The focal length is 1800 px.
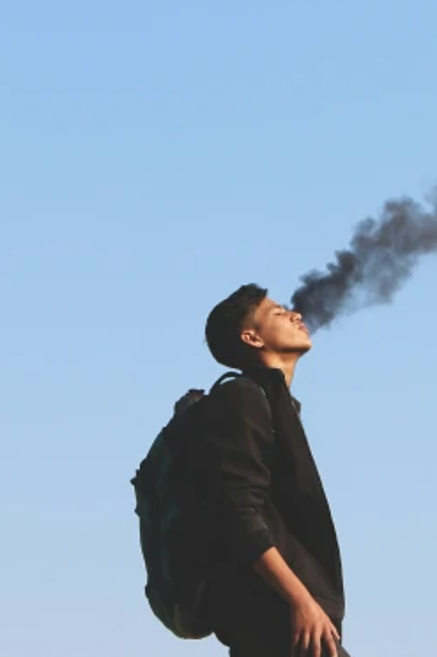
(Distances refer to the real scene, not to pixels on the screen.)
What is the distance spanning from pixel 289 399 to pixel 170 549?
0.72m

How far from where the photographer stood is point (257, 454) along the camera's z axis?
6.57 metres

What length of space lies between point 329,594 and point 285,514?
340mm

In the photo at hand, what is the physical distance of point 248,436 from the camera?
21.6 ft

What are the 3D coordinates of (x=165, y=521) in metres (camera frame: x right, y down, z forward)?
(-0.20, 0.72, 6.73)

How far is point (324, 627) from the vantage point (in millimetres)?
6303

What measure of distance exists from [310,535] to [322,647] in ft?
1.73

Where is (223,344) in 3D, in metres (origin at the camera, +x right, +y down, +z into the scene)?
(0.02, 0.06, 7.03)

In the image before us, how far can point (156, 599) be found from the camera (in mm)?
6742

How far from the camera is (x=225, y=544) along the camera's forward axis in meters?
6.57

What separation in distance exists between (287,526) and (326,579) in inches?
9.6

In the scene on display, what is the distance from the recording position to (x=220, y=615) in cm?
657

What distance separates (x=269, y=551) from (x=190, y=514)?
1.42 feet

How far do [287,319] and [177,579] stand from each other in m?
1.11

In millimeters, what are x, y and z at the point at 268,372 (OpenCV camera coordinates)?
(189, 169, 6863)

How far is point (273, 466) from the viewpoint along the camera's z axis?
6.68 meters

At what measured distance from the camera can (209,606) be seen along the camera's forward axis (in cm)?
659

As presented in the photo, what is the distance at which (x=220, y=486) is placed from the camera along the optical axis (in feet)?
21.4
